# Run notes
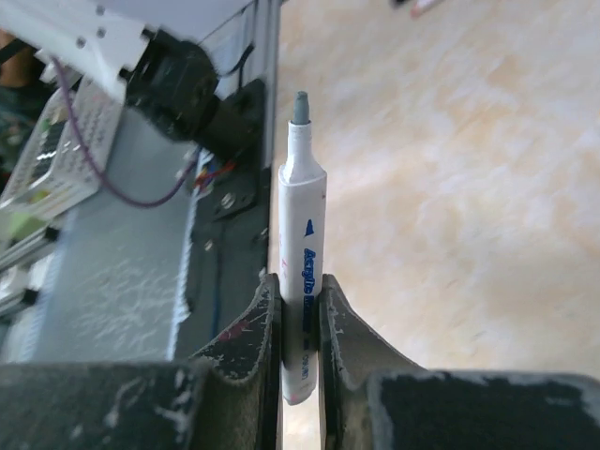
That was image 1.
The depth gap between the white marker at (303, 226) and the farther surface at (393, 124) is 0.262 meters.
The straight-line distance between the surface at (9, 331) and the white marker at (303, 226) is 0.810 meters.
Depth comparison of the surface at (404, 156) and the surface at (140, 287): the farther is the surface at (140, 287).
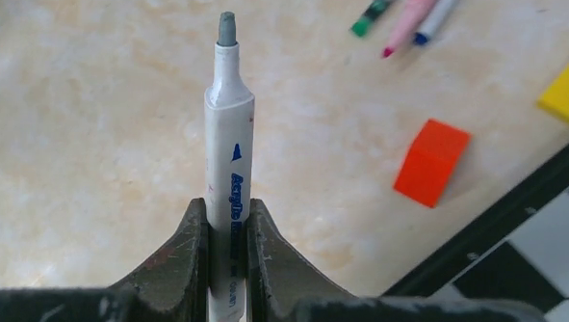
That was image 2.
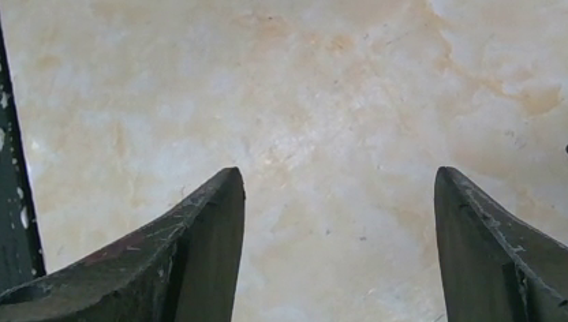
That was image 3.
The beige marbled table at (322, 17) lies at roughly 0.336 meters from the camera.
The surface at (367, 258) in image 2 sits 0.257 meters from the camera.
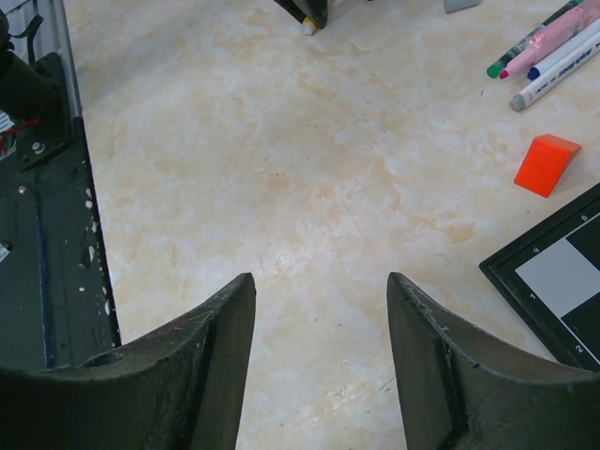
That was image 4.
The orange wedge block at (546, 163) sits 0.260 meters from the camera.
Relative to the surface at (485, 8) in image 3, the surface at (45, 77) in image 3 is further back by 0.118 meters.
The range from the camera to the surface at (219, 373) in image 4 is 0.097 meters.
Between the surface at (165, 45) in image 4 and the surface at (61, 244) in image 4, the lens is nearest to the surface at (61, 244) in image 4.
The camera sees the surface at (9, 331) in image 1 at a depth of 0.711 meters.
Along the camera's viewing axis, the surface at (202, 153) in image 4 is 0.407 meters out.
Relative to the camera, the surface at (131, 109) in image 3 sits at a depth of 0.372 meters.
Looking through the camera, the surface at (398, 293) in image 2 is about 0.229 meters away.
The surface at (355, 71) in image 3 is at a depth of 0.315 meters.
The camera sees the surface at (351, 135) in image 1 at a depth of 0.393 meters.
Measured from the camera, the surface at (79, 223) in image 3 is 0.359 meters away.
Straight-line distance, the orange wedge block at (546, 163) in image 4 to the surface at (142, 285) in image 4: 0.333 meters.
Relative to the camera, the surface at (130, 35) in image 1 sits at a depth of 0.376 meters.
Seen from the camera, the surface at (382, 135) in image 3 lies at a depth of 0.297 meters.
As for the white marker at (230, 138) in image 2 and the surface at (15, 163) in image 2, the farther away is the surface at (15, 163) in image 2.
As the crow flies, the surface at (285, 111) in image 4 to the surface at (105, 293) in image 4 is 0.233 meters.
